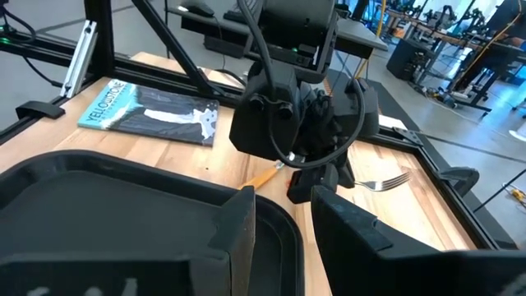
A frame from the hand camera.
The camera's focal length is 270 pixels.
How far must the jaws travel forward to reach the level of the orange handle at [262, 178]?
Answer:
It's 287 millimeters.
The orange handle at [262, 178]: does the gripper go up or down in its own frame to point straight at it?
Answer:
The gripper should go down.
